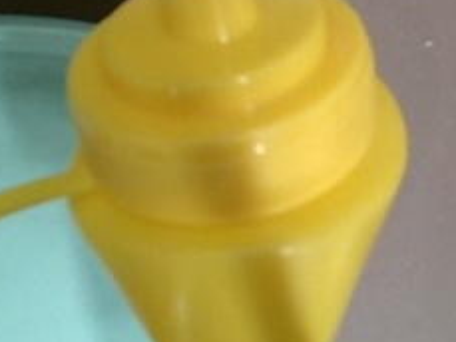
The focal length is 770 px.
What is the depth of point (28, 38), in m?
0.166
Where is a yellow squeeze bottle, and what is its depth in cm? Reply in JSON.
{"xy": [241, 158], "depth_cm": 10.9}
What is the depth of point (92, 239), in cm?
11.4
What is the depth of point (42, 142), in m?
0.199
